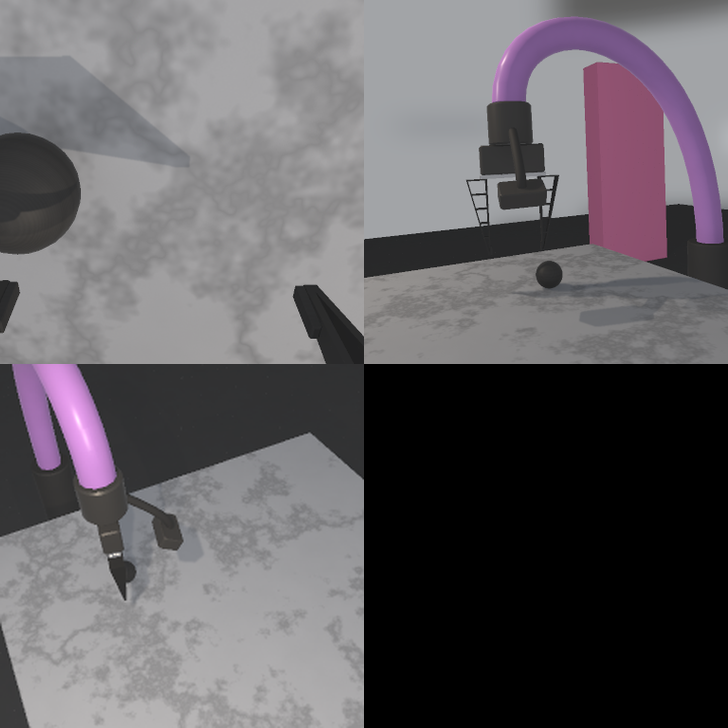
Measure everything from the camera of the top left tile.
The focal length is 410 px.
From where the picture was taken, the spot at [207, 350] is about 21 cm away.
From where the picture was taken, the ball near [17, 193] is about 12 cm away.
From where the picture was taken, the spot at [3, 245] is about 13 cm away.
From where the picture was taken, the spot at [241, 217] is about 17 cm away.
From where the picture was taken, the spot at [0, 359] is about 21 cm away.
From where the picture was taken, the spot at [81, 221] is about 17 cm away.
